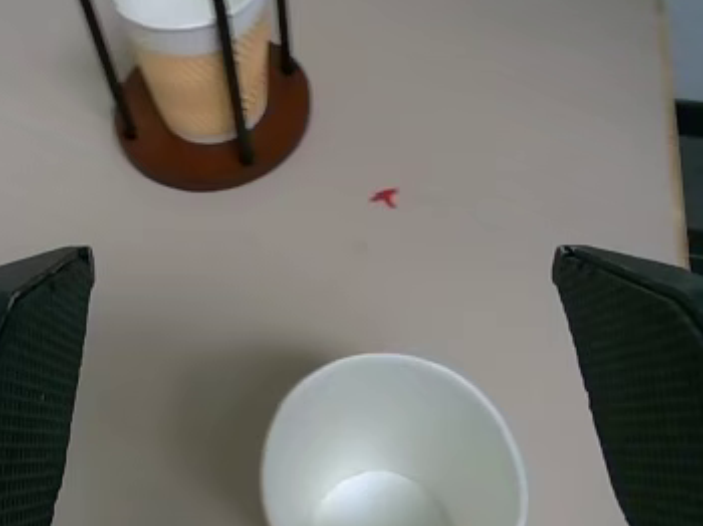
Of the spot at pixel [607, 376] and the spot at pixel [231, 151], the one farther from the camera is the spot at pixel [231, 151].
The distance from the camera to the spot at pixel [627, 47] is 426 millimetres.
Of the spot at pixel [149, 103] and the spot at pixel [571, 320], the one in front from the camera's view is the spot at pixel [571, 320].
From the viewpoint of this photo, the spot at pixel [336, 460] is 288 millimetres away.
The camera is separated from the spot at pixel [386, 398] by 264 millimetres.
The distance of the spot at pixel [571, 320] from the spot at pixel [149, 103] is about 327 millimetres.
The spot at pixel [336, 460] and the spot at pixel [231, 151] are 163 millimetres apart.
